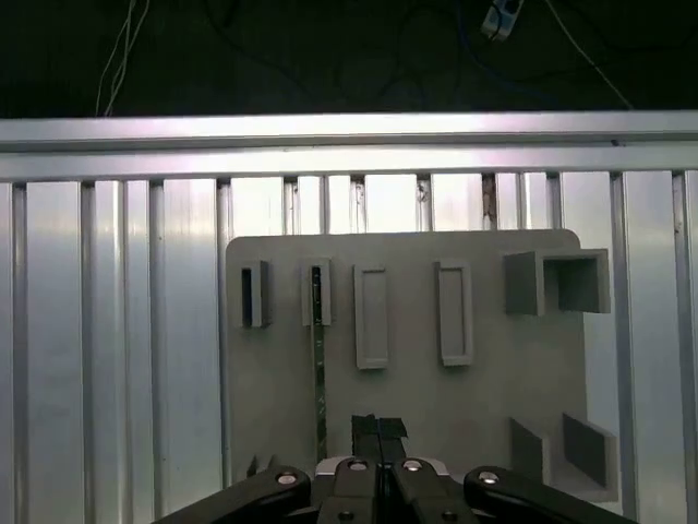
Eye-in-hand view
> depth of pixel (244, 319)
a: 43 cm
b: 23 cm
b
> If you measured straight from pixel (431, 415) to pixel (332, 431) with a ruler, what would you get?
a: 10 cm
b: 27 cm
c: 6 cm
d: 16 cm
c
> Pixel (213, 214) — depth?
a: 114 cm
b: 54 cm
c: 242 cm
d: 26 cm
d
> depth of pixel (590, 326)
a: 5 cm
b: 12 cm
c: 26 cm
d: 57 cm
c
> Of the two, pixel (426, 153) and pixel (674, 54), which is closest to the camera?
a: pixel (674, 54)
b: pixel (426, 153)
b
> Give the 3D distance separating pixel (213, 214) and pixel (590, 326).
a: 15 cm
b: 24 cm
b
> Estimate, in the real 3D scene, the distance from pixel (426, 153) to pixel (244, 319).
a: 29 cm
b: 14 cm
b
